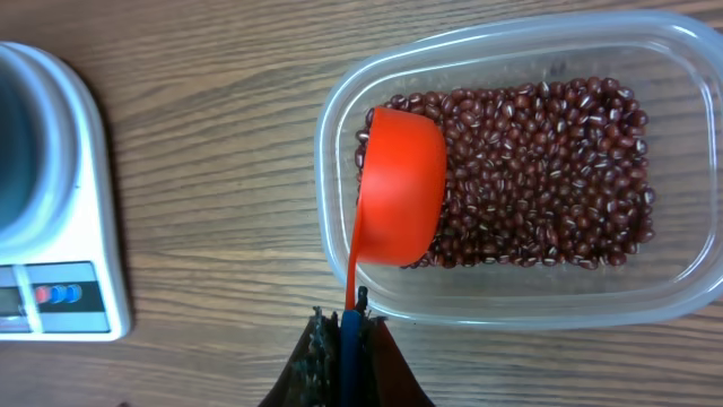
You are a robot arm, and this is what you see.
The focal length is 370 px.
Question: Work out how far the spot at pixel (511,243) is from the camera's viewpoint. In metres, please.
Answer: About 0.19m

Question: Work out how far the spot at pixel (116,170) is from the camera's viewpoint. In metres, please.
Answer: About 0.27m

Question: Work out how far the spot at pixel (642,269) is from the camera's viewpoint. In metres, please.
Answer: About 0.20m

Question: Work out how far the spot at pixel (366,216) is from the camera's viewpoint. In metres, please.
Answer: About 0.12m

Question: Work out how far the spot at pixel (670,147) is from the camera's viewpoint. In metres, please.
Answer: About 0.19m

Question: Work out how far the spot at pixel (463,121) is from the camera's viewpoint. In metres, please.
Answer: About 0.18m

